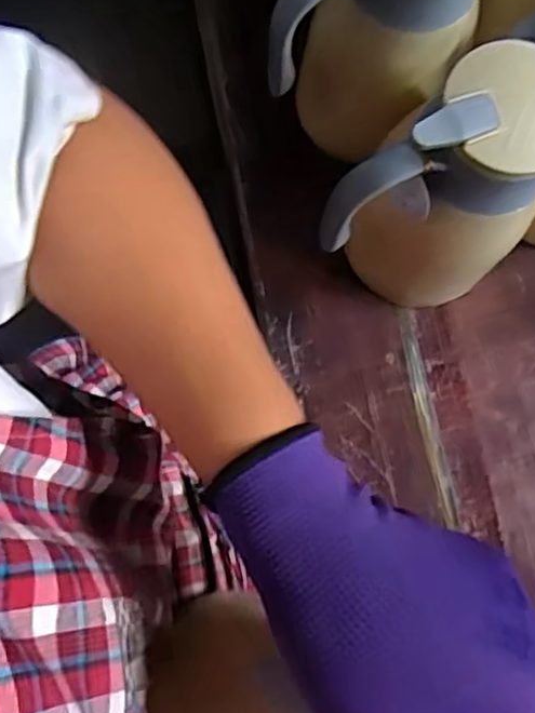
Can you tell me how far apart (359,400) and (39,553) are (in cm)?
44.9

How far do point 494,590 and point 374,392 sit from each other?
0.418 meters

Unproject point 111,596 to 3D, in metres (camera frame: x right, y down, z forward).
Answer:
(-0.057, 0.087, 0.262)

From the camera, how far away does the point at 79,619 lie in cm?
24.1

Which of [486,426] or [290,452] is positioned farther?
[486,426]

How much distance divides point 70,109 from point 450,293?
448 mm

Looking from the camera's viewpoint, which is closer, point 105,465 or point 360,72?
point 105,465

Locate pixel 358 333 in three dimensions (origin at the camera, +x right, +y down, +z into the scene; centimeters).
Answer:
(8.3, -2.2, 65.6)

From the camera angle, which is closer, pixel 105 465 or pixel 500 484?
pixel 105 465

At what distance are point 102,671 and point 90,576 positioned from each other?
31 mm

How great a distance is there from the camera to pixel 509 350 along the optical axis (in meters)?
0.663

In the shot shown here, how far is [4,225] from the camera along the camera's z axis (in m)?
0.248

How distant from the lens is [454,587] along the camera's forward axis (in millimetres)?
233

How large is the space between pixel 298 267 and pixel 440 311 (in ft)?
0.503

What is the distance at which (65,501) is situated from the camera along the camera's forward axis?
0.286 metres

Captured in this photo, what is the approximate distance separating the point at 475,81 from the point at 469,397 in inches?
12.19

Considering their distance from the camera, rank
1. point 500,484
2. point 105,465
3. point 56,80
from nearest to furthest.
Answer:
point 56,80 < point 105,465 < point 500,484

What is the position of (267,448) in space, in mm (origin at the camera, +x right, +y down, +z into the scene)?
(0, 31, 242)

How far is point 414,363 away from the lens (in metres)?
0.656

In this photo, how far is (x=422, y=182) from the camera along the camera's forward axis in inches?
18.46

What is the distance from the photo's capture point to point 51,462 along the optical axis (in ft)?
0.887

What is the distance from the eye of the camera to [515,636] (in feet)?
0.742

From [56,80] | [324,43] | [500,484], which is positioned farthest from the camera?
[500,484]
